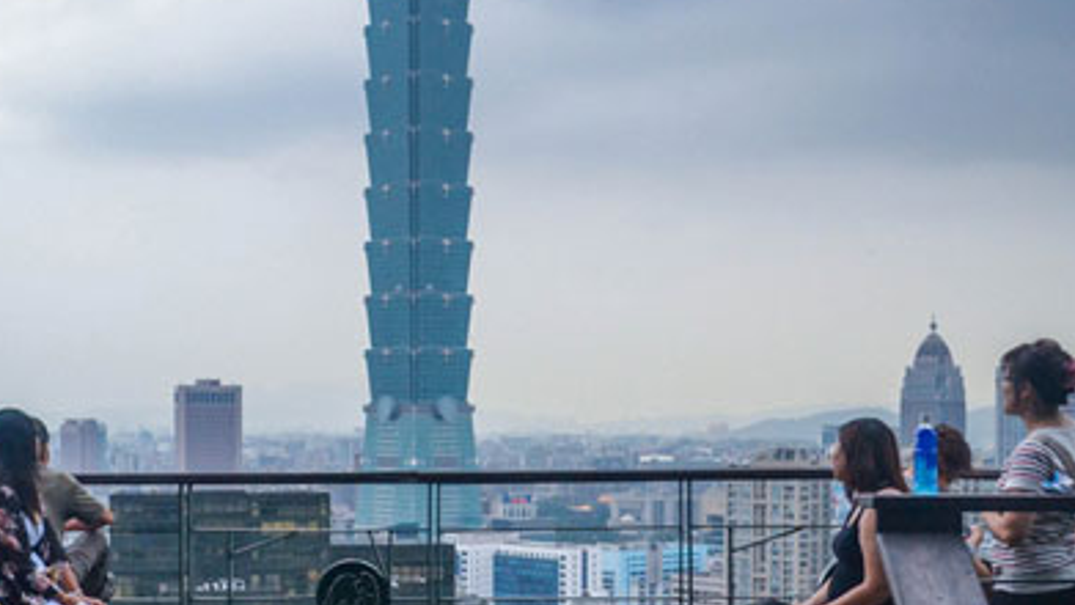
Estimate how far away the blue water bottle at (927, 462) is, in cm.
452.3
